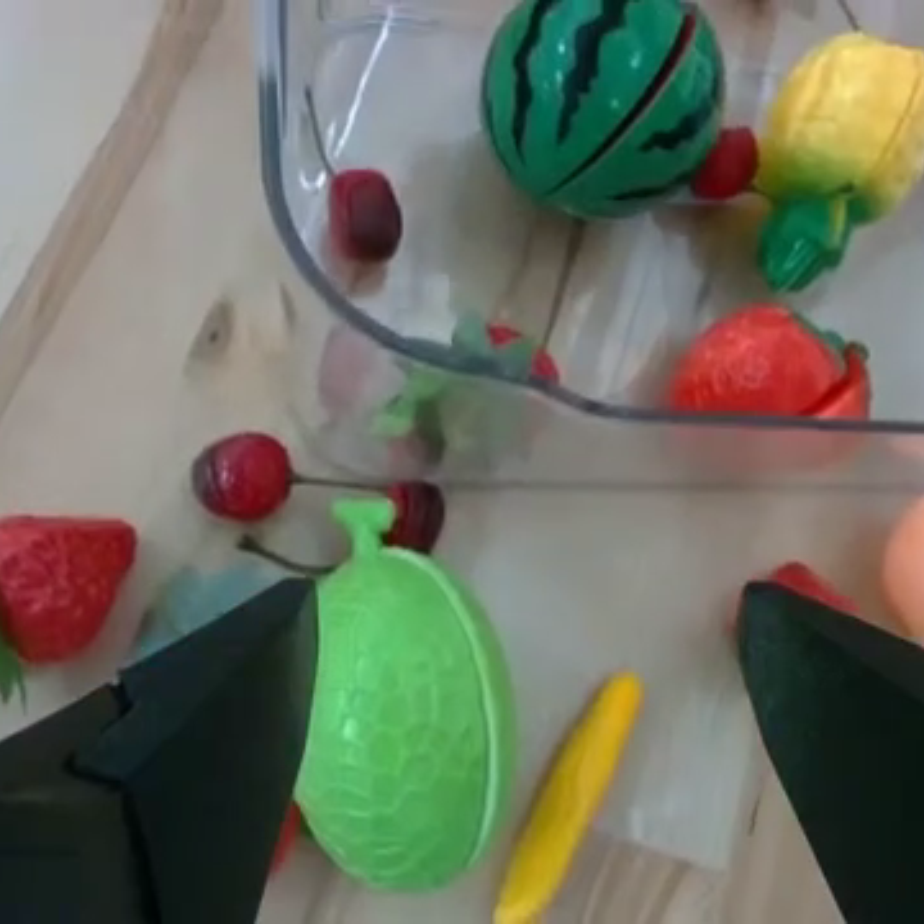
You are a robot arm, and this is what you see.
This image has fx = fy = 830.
<question>Which direction, right or left, gets the striped watermelon over to the cherry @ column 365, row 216?
Options: left | right</question>
<answer>left</answer>
<question>Moving the lime green fruit @ column 411, row 727 toward the red fruit @ column 52, row 563: is that a move to the left or to the right in this view?
Options: right | left</question>
<answer>left</answer>
<question>To place the lime green fruit @ column 411, row 727 at the cherry, would a person move it down or up in the picture?
Options: up | down</question>
<answer>up</answer>
